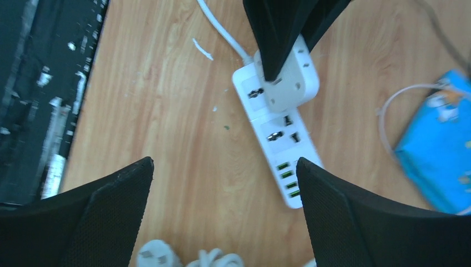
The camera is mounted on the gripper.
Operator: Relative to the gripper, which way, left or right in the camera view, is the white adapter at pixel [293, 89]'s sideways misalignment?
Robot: Right.
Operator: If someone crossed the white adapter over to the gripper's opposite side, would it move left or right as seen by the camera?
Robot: Left.
